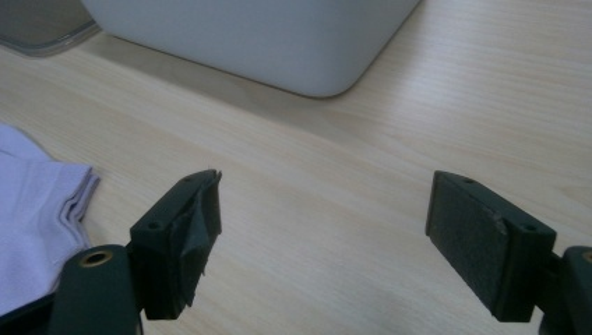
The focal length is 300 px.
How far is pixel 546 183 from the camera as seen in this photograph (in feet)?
0.552

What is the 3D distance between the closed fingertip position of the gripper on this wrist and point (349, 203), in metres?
0.067

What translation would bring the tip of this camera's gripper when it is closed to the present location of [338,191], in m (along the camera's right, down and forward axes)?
(0.017, 0.008, 0.066)

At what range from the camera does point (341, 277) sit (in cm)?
15.0

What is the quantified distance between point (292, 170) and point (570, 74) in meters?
0.213

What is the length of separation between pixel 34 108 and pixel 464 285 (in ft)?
1.132

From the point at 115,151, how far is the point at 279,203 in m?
0.132

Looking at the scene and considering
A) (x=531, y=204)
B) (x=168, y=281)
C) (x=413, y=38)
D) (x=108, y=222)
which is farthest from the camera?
(x=413, y=38)

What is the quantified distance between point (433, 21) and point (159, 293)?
30.7 cm

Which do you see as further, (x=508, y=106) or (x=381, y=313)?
(x=508, y=106)

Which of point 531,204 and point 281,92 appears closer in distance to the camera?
point 531,204

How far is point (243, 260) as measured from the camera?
0.160m

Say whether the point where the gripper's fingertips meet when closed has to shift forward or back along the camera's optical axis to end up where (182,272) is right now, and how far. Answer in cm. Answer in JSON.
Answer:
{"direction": "back", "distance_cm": 4.5}

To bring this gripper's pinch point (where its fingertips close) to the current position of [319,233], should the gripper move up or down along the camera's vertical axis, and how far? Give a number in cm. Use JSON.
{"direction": "down", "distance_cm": 2.9}

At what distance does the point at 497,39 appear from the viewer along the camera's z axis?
0.822ft

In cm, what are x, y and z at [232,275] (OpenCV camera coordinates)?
(-3.2, 5.6, 15.6)

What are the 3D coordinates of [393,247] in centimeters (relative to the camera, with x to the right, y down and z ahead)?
(5.0, 4.1, 15.6)

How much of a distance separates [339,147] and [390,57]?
4.13 inches

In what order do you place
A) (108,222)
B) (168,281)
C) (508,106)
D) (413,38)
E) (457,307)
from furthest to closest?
(413,38) → (508,106) → (108,222) → (457,307) → (168,281)

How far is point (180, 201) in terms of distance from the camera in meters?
0.074

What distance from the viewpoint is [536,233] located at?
0.209 feet

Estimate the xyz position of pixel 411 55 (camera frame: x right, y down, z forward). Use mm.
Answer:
(96, -93, 250)

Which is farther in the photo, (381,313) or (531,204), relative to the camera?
(531,204)

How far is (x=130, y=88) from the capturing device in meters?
0.263

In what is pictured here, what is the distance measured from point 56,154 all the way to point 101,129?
3.5 centimetres

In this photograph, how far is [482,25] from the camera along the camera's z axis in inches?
10.40

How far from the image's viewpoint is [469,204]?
0.079 meters
